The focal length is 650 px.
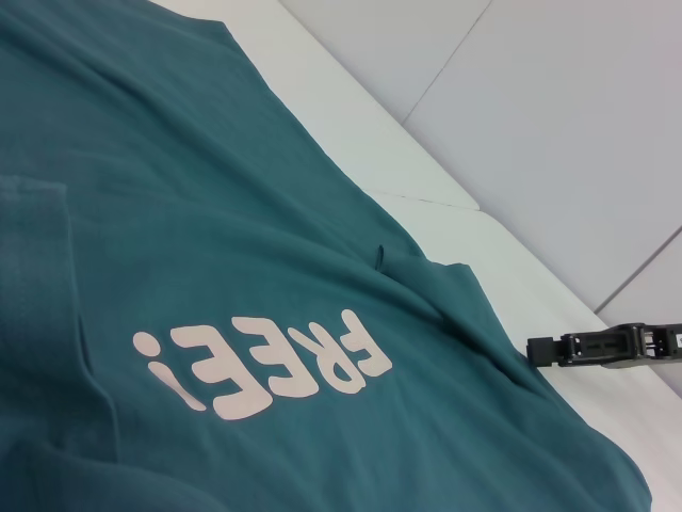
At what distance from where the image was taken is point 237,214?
41.7 cm

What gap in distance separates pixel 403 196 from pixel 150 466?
0.501 metres

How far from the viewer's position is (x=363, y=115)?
859 mm

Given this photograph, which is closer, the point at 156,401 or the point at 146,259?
the point at 156,401

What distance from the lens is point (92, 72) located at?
0.441m

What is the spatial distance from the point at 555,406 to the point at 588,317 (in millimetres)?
355

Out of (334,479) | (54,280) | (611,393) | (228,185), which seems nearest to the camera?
(54,280)

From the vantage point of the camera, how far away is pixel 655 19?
29.50 inches

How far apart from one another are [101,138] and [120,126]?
0.027 m

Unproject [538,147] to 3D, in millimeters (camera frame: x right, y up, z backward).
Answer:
(261, 144, -834)

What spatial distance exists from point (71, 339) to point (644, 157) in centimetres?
72.6

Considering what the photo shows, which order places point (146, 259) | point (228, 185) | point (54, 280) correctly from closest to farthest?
1. point (54, 280)
2. point (146, 259)
3. point (228, 185)

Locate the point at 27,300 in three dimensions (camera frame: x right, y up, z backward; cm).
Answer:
(-9.0, -1.2, -19.2)

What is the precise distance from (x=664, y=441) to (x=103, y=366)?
0.525 metres

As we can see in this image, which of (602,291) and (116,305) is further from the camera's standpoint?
(602,291)

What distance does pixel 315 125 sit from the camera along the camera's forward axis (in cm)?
69.8

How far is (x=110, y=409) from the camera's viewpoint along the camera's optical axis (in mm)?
223

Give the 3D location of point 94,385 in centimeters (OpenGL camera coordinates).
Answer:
(-7.7, -4.0, -21.0)

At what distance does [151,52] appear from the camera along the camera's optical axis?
545 millimetres

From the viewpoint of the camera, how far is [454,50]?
35.63 inches

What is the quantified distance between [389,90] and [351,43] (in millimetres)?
108

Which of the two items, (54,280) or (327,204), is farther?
(327,204)

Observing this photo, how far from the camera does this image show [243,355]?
0.318m
